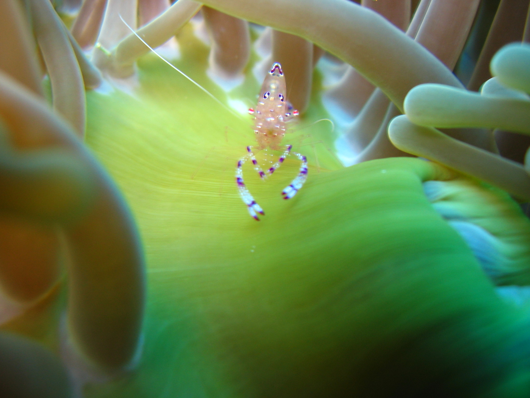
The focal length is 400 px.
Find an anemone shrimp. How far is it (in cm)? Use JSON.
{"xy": [265, 131], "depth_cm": 5.7}
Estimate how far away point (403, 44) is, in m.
0.04
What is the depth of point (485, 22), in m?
0.06
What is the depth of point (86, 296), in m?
0.03
